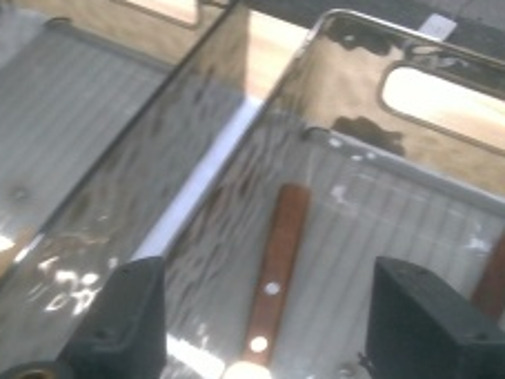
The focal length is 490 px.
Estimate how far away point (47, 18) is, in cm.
32.2
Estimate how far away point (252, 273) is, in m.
0.241
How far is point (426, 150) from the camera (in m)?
0.260
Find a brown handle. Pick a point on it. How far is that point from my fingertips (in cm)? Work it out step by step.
Where the fingertips would meet: at (262, 289), depth ~ 11.2 cm
Brown handle: at (285, 237), depth ~ 23.2 cm
Forward = object depth - fingertip depth = 23.2 - 11.2 = 12.0 cm
Right of the fingertips ~ 2.1 cm
Down from the fingertips ~ -1.8 cm
Distance = sqrt(forward**2 + right**2 + down**2) = sqrt(12.0**2 + 2.1**2 + (-1.8)**2) = 12.3 cm
